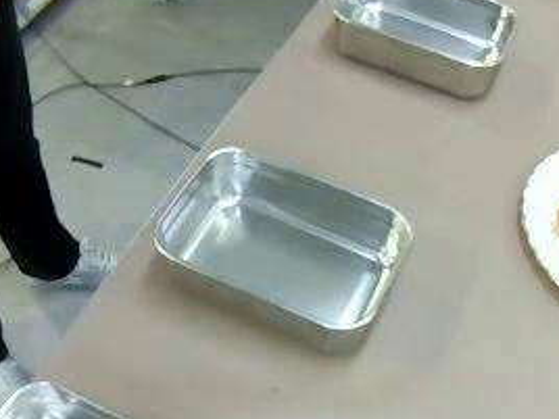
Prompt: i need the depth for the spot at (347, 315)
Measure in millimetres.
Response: 604 millimetres

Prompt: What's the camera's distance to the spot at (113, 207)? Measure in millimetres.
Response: 1832 millimetres

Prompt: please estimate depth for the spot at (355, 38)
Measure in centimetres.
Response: 78.1 centimetres

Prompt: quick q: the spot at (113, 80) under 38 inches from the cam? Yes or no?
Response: no

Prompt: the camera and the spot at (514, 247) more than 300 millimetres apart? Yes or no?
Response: yes

